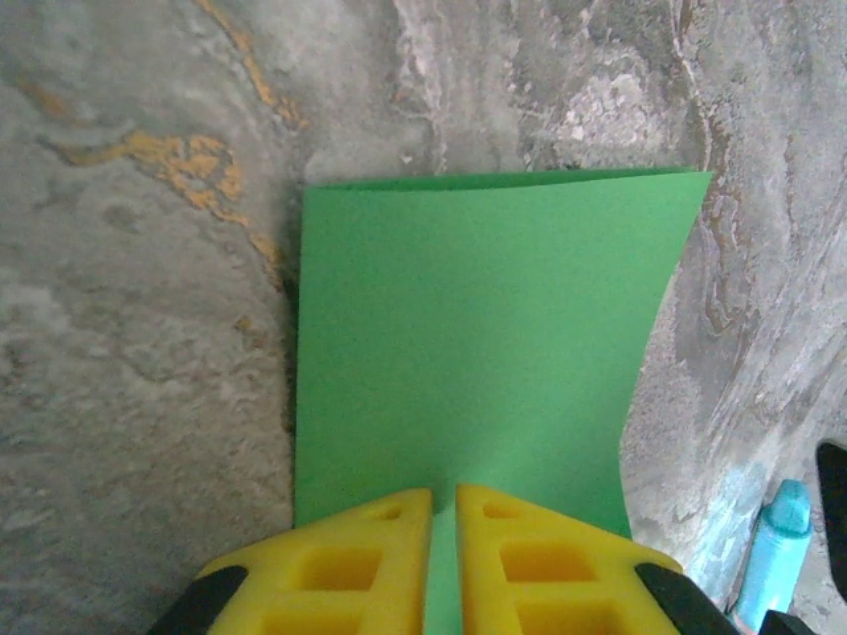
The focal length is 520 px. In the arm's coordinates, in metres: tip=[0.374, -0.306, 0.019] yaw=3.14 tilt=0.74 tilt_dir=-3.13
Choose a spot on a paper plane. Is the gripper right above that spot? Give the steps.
Paper plane: pixel (465, 345)
Going straight down, the gripper lands at: (431, 508)
Offset right in the image ≈ 0.006 m
Offset up in the image ≈ 0.032 m
Image right, in the arm's axes = (cos(yaw), sin(yaw)) = (cos(3.14), sin(3.14)) = (-1.000, 0.002)
Image up, in the arm's axes = (-sin(yaw), cos(yaw)) = (-0.002, -1.000)
Move = offset right × image right + offset up × image up = 0.006 × (-1.000, 0.002) + 0.032 × (-0.002, -1.000) = (-0.006, -0.032) m
New position = tip + move = (0.374, -0.306) + (-0.006, -0.032) = (0.368, -0.338) m
Distance to move = √((-0.006)² + (-0.032)²) = 0.033 m
Lined up (within 0.02 m)? 0.033 ≥ 0.02, so no
